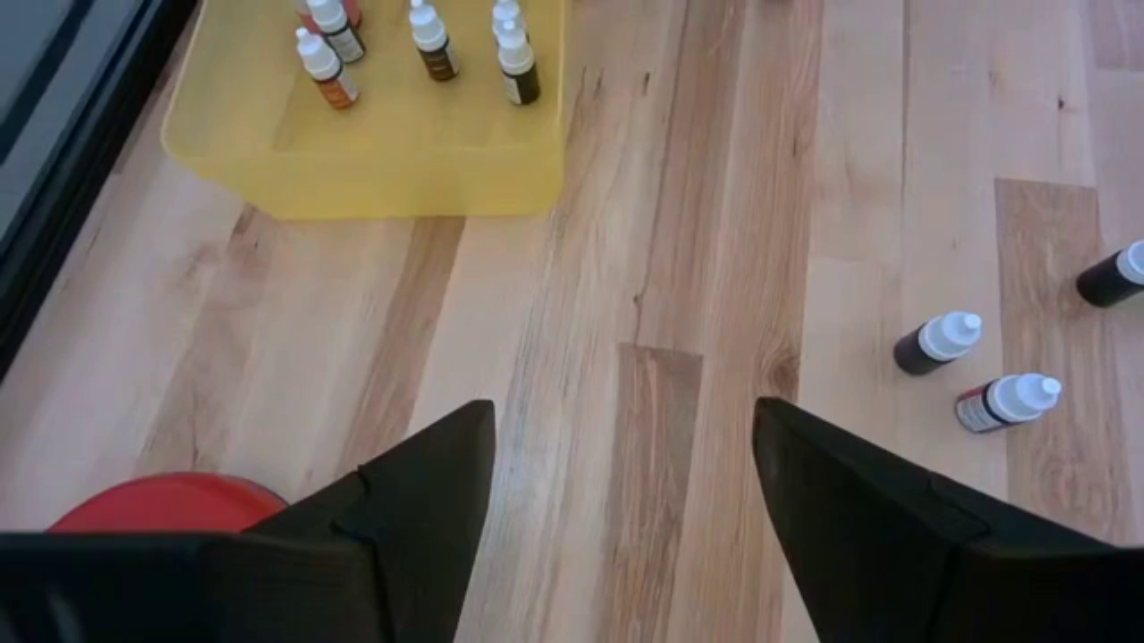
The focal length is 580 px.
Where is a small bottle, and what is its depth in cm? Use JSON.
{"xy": [1007, 402], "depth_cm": 22.0}
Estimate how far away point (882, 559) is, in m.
0.069
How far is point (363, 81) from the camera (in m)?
0.346
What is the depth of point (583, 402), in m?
0.268
